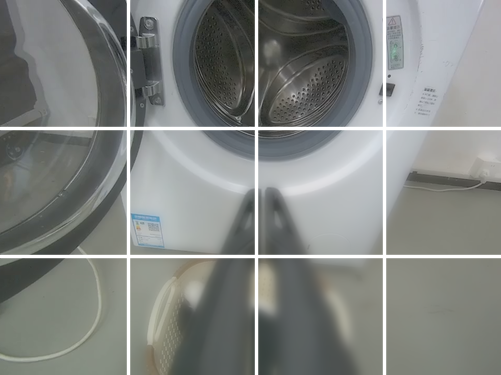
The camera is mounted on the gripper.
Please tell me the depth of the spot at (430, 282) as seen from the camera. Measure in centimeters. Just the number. 67.4
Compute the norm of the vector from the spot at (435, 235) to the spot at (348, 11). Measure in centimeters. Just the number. 80.4
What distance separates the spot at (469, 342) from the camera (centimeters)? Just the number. 53.8
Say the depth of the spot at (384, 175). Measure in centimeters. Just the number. 49.9
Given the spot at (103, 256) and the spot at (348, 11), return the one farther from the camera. spot at (103, 256)
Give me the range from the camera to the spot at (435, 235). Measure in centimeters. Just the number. 83.2
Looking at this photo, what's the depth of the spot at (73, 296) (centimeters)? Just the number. 59.7
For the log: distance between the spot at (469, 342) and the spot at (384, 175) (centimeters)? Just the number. 45.7
